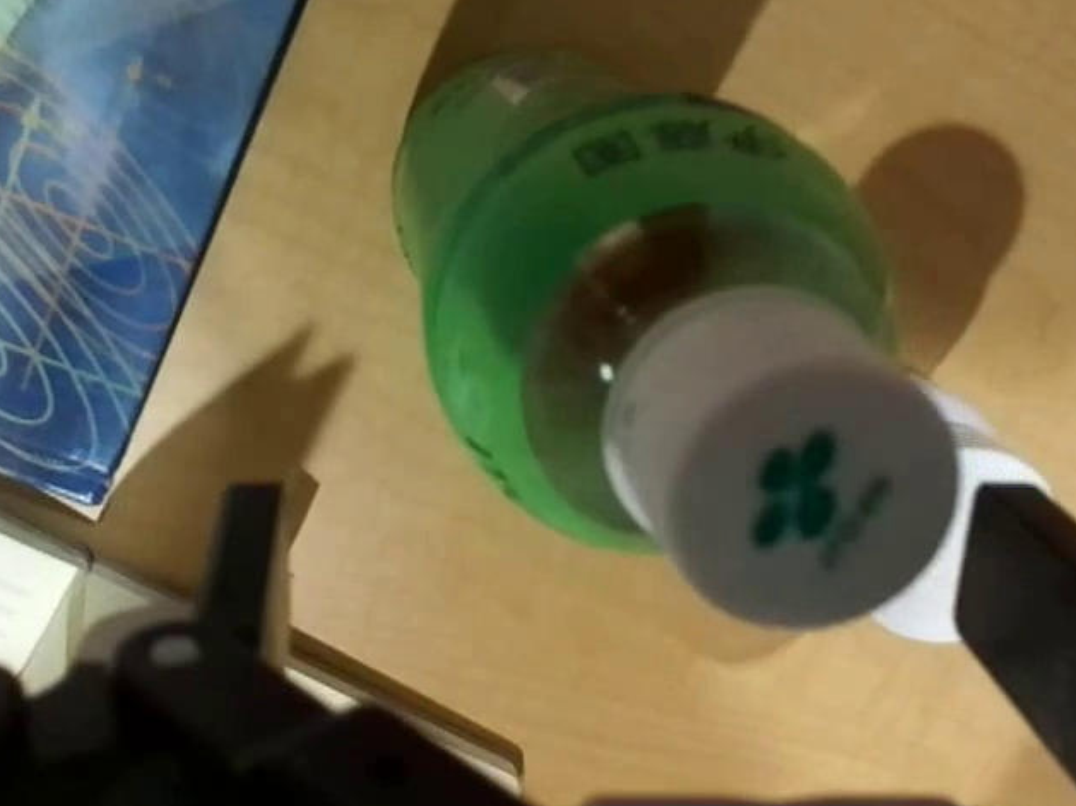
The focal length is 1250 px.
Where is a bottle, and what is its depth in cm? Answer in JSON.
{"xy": [683, 404], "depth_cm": 12.4}
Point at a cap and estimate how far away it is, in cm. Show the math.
Pixel: (780, 469)
Edge pixels: (650, 330), (906, 586)
Size in pixels = sqrt((906 - 650)^2 + (586 - 330)^2) = 362 px
Real size ≈ 3.7 cm
Depth = focal length * real size / size in pixels = 1250 * 3.7 / 362 = 12.8 cm
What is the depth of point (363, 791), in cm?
9.0
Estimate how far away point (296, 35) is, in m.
0.304
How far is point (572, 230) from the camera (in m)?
0.155
